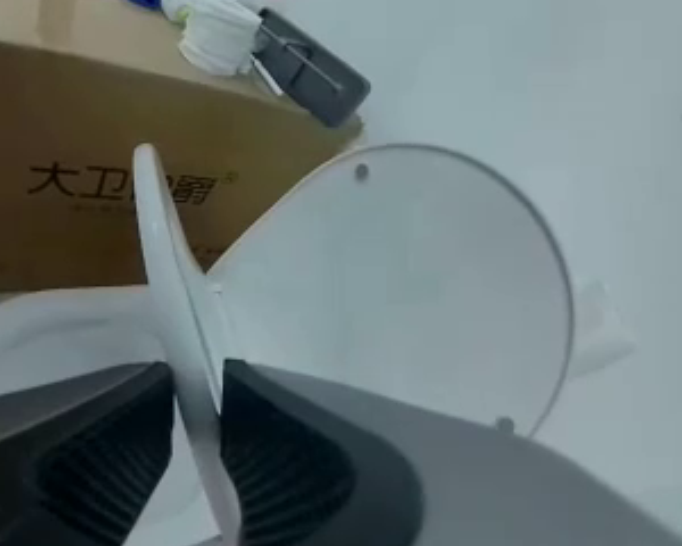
| point (x=153, y=58) camera distance | 36.2 centimetres |
| more distant: point (x=189, y=133) or point (x=317, y=133) | point (x=317, y=133) |
| depth at point (x=223, y=278) | 51.7 centimetres |
